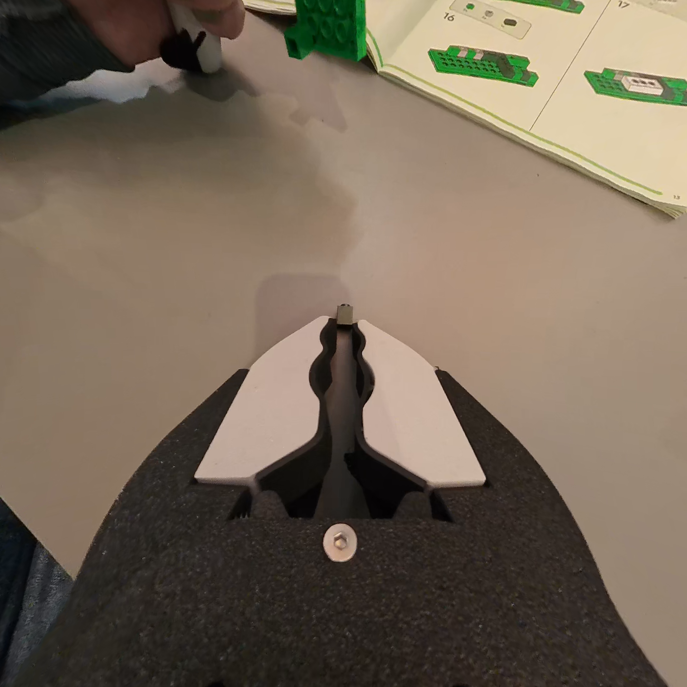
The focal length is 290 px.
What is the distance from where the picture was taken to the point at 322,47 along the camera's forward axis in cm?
12.9

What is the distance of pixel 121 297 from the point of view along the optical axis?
0.501 feet

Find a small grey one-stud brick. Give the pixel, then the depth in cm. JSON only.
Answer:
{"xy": [344, 315], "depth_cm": 14.5}

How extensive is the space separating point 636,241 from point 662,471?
120 mm

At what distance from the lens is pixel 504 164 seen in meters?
0.172

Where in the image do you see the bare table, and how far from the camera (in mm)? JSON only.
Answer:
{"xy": [186, 223], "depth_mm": 163}

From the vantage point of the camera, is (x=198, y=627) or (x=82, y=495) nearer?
(x=198, y=627)

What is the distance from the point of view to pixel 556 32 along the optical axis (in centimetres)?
19.3

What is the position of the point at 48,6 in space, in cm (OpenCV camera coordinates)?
(-13.6, -15.6, 13.3)

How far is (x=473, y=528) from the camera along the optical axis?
0.180ft

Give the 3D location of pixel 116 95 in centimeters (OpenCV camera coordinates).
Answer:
(-14.4, -15.8, 18.3)

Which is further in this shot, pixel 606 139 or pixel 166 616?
pixel 606 139

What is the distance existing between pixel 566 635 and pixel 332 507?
0.103 meters

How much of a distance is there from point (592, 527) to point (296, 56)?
249 millimetres

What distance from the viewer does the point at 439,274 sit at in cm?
15.6

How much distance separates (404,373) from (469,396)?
0.020 m

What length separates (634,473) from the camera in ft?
0.438

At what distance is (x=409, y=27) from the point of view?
0.191 meters

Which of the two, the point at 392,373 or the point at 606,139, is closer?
the point at 392,373
